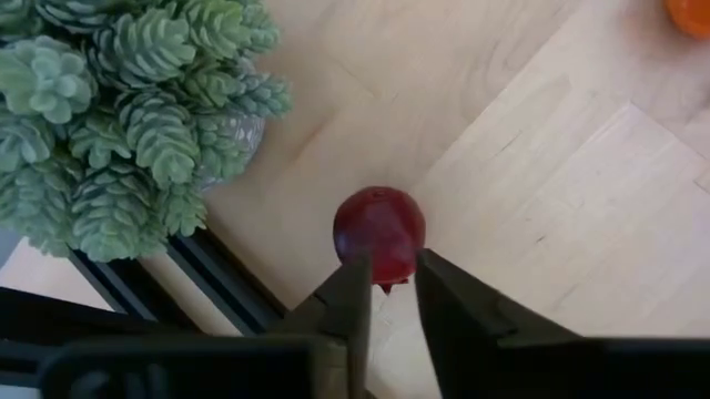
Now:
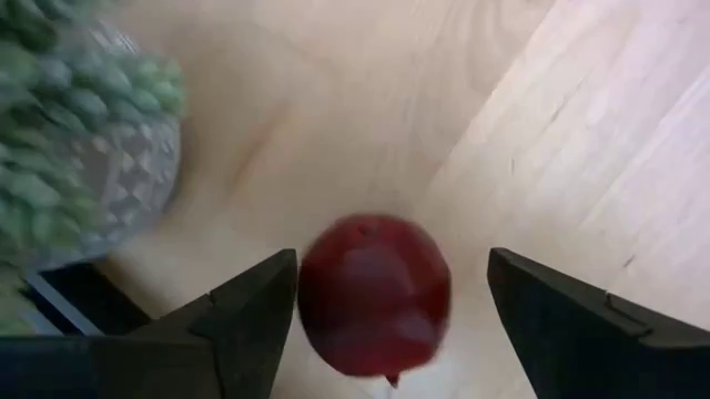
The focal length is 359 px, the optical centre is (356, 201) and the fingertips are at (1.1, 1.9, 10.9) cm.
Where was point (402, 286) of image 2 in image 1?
[396, 229]
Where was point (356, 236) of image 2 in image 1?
[373, 198]
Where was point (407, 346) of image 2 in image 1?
[395, 263]
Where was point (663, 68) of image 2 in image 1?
[580, 121]
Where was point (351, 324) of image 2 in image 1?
[364, 246]
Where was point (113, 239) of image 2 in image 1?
[218, 182]
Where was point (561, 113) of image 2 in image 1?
[515, 141]
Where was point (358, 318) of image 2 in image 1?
[368, 243]
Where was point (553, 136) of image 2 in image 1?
[507, 154]
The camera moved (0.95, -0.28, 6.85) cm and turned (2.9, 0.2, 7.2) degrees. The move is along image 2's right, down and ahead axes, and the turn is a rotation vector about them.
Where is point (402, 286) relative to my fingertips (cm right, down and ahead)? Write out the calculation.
Same point in image 1: (396, 229)
Lens distortion: small
Corrected for the turn = (396, 229) rotated by (-2.9, -0.2, -7.2) degrees = (399, 242)
Disparity in y = 242 − 286 = -44 px
Pixels from centre = 242 − 201 = 41 px
Depth = (focal length × move down − pixels from centre × move ahead) ÷ disparity = (359 × (-0.28) − 41 × 6.85) ÷ (-44) = (-100.52 − 280.85) ÷ (-44) = -381.37 ÷ (-44) = 8.7 cm
Right of the camera = (x − centre x) × depth ÷ focal length = (402 − 356) × 8.7 ÷ 359 = 1.1 cm
Down from the camera = (y − centre y) × depth ÷ focal length = (286 − 201) × 8.7 ÷ 359 = 2.1 cm
From the fingertips = (right, down, depth) − fingertips = (1.1, 2.1, 8.7) − (1.1, 1.9, 10.9) = (0.0, 0.2, -2.2) cm
Would the fingertips close on that exact spot? yes
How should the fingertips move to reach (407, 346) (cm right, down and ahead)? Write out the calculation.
Same point in image 1: (395, 263)
Lens distortion: small
Corrected for the turn = (395, 263) rotated by (-2.9, -0.2, -7.2) degrees = (403, 276)
Disparity in y = 276 − 346 = -70 px
Pixels from centre = 276 − 201 = 75 px
Depth = (focal length × move down − pixels from centre × move ahead) ÷ disparity = (359 × (-0.28) − 75 × 6.85) ÷ (-70) = (-100.52 − 513.75) ÷ (-70) = -614.27 ÷ (-70) = 8.8 cm
Right of the camera = (x − centre x) × depth ÷ focal length = (407 − 356) × 8.8 ÷ 359 = 1.3 cm
Down from the camera = (y − centre y) × depth ÷ focal length = (346 − 201) × 8.8 ÷ 359 = 3.6 cm
From the fingertips = (right, down, depth) − fingertips = (1.3, 3.6, 8.8) − (1.1, 1.9, 10.9) = (0.2, 1.7, -2.1) cm
Would the fingertips close on that exact spot? maybe
